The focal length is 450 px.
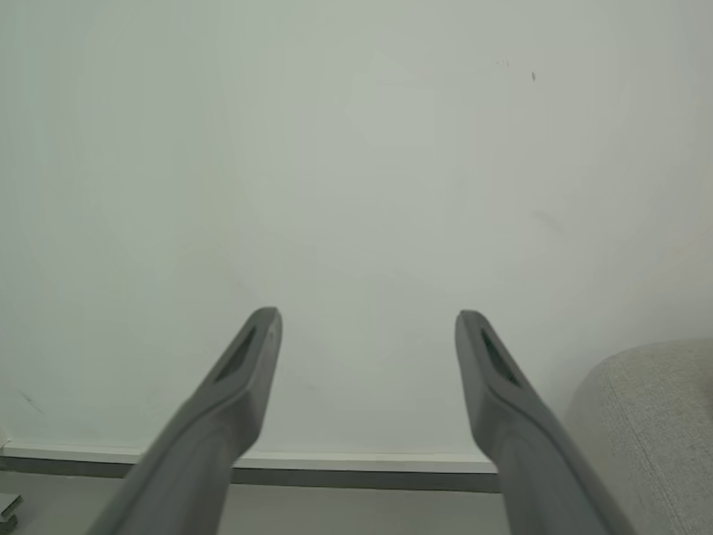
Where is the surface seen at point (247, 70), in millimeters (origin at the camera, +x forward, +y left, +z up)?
(541, 131, 232)

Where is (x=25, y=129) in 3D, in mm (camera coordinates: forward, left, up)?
(626, 458, 190)

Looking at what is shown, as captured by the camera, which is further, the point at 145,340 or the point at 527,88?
the point at 145,340

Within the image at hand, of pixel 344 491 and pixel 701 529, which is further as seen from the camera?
pixel 344 491

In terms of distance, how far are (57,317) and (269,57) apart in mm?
548

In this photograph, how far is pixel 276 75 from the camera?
53.6 cm

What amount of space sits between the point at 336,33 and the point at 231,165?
205 millimetres

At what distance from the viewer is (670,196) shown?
0.492m

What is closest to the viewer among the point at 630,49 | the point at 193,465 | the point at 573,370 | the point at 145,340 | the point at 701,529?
the point at 193,465

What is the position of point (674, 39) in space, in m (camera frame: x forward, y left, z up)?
(0.443, -0.321, 0.232)

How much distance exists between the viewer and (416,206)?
555 mm

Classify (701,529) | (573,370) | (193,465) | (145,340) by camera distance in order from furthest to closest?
(145,340) → (573,370) → (701,529) → (193,465)

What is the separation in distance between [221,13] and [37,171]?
358 millimetres

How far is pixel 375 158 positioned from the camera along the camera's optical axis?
1.791 feet

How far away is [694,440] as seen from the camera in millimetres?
301

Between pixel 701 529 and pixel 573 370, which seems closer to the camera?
pixel 701 529

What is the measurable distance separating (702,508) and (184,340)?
0.663 meters

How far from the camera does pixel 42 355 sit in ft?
2.526

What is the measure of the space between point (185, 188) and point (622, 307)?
590 mm

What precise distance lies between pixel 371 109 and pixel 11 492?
975 millimetres

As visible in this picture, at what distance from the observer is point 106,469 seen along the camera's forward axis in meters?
0.831

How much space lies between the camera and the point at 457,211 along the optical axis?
0.547 meters

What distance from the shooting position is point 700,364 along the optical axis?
36.7 centimetres
